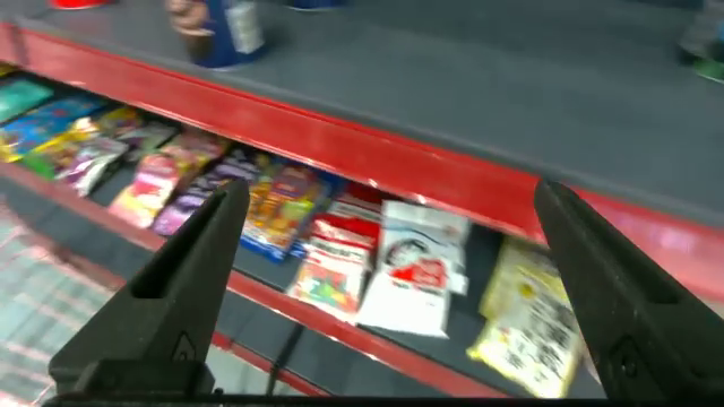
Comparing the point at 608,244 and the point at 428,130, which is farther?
the point at 428,130

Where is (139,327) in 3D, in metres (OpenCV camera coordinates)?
(-0.043, 0.023, 0.072)

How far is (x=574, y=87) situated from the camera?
0.297 m

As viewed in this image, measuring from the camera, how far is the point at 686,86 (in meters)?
0.297

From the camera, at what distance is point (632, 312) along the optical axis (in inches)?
3.13

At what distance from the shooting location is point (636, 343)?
0.257 ft

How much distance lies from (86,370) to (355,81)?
0.274 metres

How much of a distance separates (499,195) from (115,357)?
22.4cm

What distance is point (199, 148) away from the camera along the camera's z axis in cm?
85.1

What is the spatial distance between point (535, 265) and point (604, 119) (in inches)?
16.46

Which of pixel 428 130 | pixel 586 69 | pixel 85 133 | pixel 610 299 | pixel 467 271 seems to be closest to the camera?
pixel 610 299

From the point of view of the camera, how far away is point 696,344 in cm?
7.0

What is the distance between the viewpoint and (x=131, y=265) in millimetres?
1151

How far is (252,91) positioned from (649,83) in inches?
12.46

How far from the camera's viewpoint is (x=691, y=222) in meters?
0.211

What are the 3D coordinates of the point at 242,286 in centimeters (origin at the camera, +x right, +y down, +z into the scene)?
(-21.8, 14.6, 67.6)

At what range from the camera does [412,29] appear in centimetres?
36.3

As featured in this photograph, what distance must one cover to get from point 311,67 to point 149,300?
276 mm

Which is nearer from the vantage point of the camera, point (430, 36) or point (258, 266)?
point (430, 36)

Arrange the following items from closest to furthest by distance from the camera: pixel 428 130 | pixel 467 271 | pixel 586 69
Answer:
1. pixel 428 130
2. pixel 586 69
3. pixel 467 271

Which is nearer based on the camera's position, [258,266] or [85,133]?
[258,266]

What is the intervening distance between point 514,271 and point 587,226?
1.863 feet

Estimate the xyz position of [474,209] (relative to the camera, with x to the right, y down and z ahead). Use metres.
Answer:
(0.075, 0.003, 0.253)
